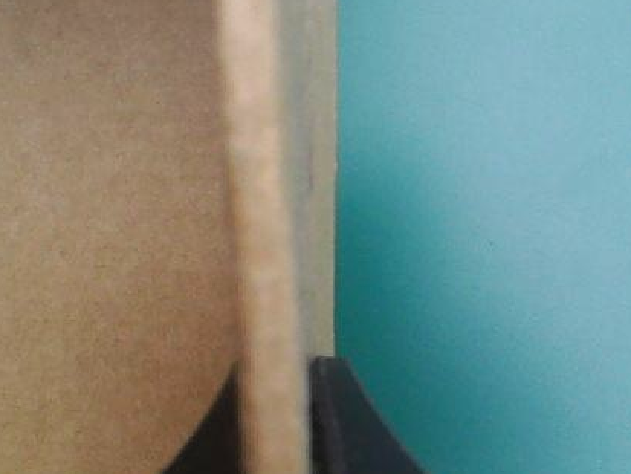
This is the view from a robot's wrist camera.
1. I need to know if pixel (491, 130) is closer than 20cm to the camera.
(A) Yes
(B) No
B
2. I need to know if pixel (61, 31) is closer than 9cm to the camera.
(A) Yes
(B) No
B
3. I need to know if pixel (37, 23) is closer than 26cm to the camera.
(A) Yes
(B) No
A
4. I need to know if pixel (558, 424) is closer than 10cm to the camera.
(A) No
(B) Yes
A
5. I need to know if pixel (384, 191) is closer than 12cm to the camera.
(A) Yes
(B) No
B
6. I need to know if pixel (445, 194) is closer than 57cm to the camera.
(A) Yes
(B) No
A
